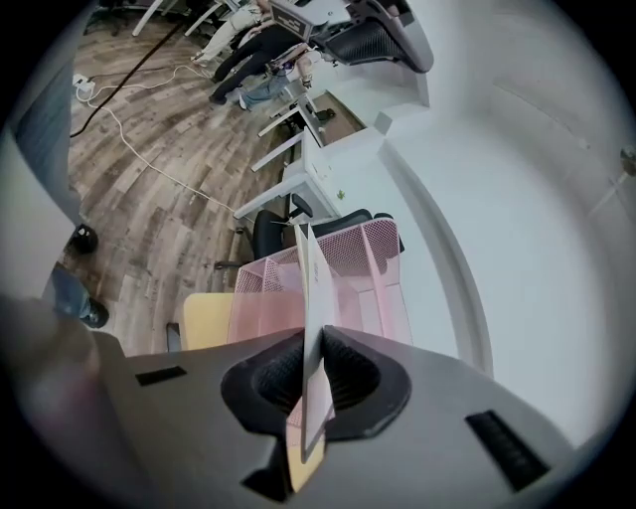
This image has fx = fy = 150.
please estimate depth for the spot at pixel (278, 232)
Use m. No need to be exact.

0.94

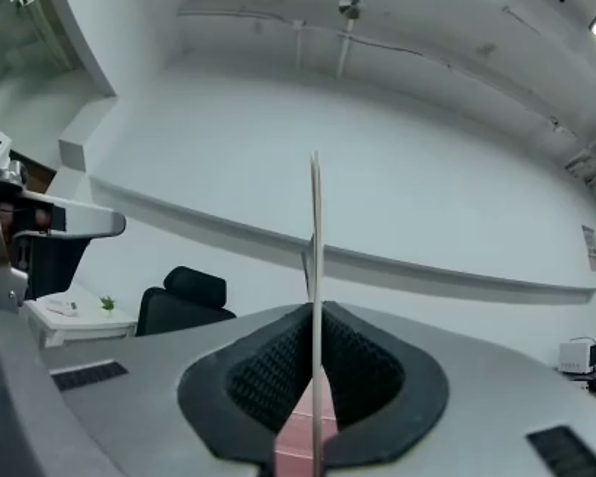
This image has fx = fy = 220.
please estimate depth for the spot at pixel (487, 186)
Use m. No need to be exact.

1.46

